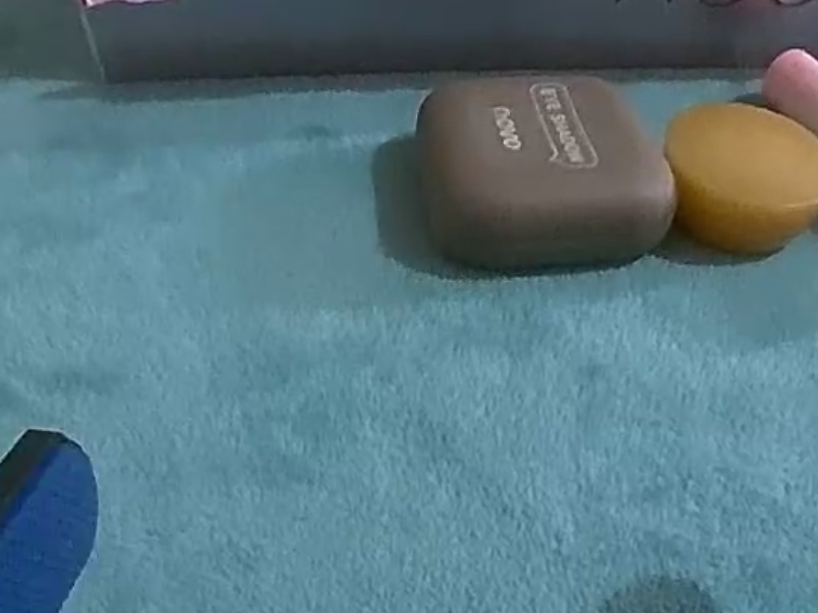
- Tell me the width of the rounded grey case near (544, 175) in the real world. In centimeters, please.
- About 4.9 centimeters.
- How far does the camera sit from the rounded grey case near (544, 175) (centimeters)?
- Depth: 17.5 centimeters.
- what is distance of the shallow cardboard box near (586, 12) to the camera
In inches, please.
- The depth is 8.8 inches.
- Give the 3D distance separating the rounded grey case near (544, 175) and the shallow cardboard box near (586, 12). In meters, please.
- It's about 0.063 meters.
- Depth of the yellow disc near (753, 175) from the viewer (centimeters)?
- 18.3 centimeters, roughly.
